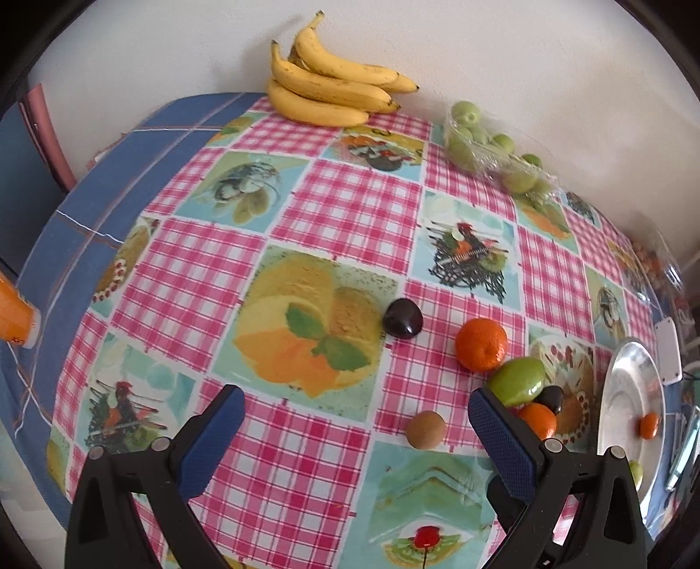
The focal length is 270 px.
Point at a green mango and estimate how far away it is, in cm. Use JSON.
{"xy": [519, 380], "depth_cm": 16.3}
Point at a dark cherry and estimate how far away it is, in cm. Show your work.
Pixel: (402, 321)
Edges: (396, 337), (411, 300)
Span in pixels = √((411 − 396)² + (337 − 300)²) = 40 px
Physical span ≈ 2.8 cm
Depth = focal length × physical span / span in pixels = 270 × 2.8 / 40 = 18.9 cm
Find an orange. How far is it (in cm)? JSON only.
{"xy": [482, 340], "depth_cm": 17.2}
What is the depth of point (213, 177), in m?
0.252
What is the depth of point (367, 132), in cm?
32.1
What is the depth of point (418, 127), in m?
0.348
